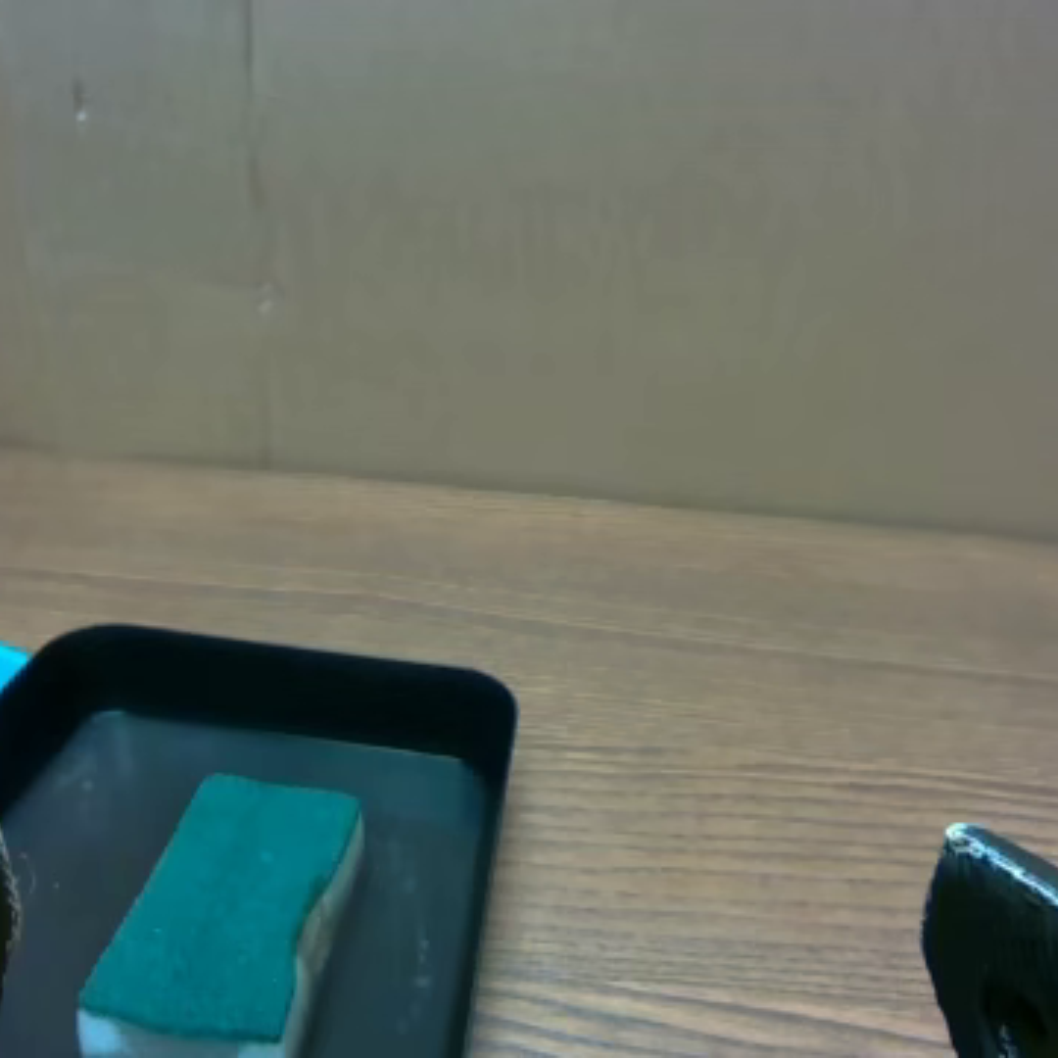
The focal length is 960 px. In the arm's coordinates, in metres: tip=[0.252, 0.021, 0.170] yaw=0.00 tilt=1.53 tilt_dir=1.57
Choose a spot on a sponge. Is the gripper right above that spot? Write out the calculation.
Sponge: pixel (201, 983)
Going straight down, the gripper lands: below the image
Gap right in the image ≈ -0.062 m
Gap up in the image ≈ 0.102 m
Image right, in the arm's axes = (cos(yaw), sin(yaw)) = (cos(0.00), sin(0.00)) = (1.000, 0.000)
Image up, in the arm's axes = (-sin(yaw), cos(yaw)) = (0.000, 1.000)
Move = gap right * image right + gap up * image up = -0.062 * (1.000, 0.000) + 0.102 * (0.000, 1.000) = (-0.062, 0.102) m
New position = tip + move = (0.252, 0.021) + (-0.062, 0.102) = (0.190, 0.123) m
Length of the move = sqrt((-0.062)^2 + 0.102^2) = 0.119 m
Lined up (within 0.02 m)? 0.119 >= 0.02, so no
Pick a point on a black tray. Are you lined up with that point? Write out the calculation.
Black tray: pixel (136, 709)
Going straight down, the gripper lands: below the image
Gap right in the image ≈ -0.127 m
Gap up in the image ≈ 0.248 m
Image right, in the arm's axes = (cos(yaw), sin(yaw)) = (cos(0.00), sin(0.00)) = (1.000, 0.000)
Image up, in the arm's axes = (-sin(yaw), cos(yaw)) = (0.000, 1.000)
Move = gap right * image right + gap up * image up = -0.127 * (1.000, 0.000) + 0.248 * (0.000, 1.000) = (-0.127, 0.248) m
New position = tip + move = (0.252, 0.021) + (-0.127, 0.248) = (0.125, 0.269) m
Length of the move = sqrt((-0.127)^2 + 0.248^2) = 0.279 m
Lined up (within 0.02 m)? 0.279 >= 0.02, so no
